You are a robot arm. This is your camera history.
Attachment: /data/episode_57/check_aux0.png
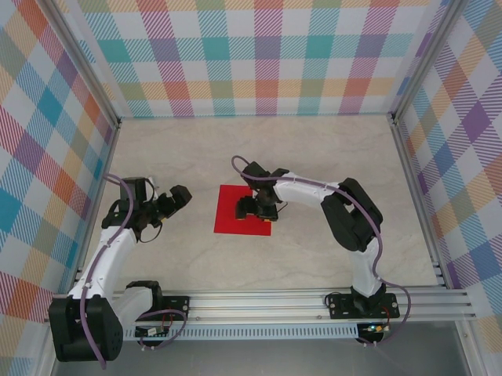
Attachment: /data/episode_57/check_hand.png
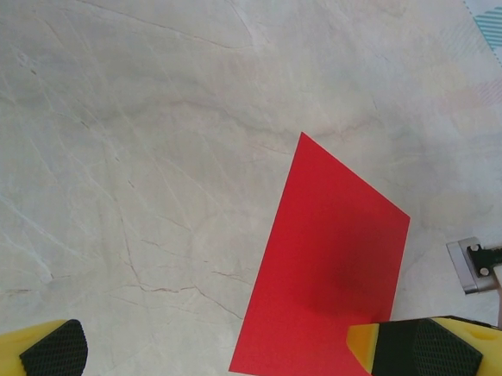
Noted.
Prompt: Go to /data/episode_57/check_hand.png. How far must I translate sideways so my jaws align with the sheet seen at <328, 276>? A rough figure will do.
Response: 0.07 meters right.

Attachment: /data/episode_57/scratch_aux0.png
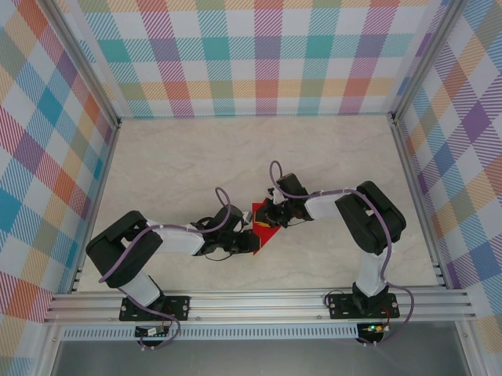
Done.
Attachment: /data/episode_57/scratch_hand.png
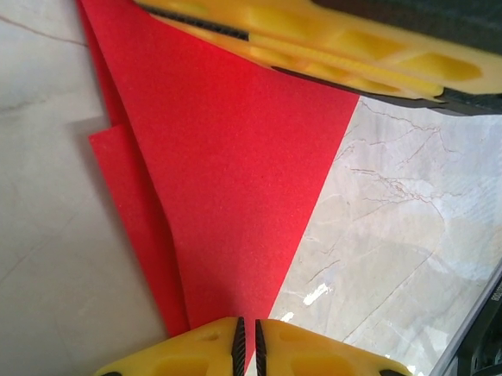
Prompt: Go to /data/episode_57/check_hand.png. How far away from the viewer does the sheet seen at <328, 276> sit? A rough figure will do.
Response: 0.29 meters.

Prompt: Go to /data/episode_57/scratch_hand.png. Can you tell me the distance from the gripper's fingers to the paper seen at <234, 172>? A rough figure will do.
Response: 0.04 meters.

